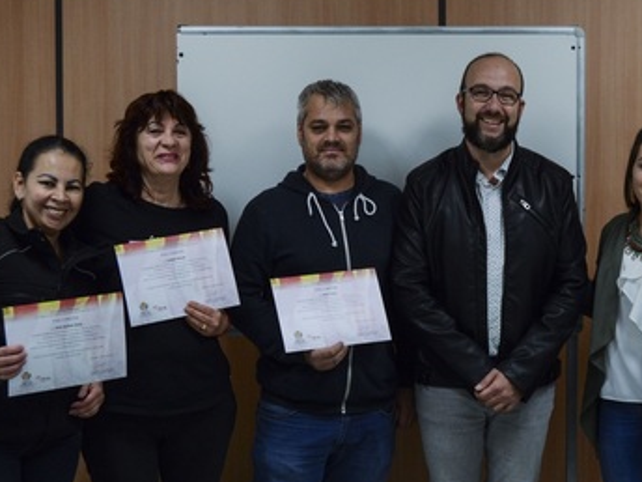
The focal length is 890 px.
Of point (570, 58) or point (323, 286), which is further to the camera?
point (570, 58)

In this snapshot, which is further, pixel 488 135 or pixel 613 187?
pixel 613 187

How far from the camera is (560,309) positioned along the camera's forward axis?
2483mm

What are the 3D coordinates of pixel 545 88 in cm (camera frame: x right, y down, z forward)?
(77, -53, 302)

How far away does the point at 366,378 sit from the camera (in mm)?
2521

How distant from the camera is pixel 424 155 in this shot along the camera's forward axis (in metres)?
3.09

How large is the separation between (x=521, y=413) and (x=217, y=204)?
106 cm

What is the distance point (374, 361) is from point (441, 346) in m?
0.21

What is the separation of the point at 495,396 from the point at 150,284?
98 centimetres

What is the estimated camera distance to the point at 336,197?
8.50ft

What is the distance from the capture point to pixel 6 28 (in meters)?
3.51

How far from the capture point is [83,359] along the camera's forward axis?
2.32 metres

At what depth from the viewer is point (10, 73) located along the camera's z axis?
3.51 meters

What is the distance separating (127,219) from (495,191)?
3.37 ft

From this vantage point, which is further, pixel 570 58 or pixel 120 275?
pixel 570 58

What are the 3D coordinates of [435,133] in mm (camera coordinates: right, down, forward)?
(400, -374, 3090)

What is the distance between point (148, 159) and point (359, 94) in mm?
933

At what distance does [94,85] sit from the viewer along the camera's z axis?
3.48 meters

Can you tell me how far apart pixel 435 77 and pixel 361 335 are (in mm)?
1088

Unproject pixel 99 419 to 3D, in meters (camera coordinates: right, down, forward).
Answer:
(-0.58, 0.47, 2.42)

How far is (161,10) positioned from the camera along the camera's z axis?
11.3 feet
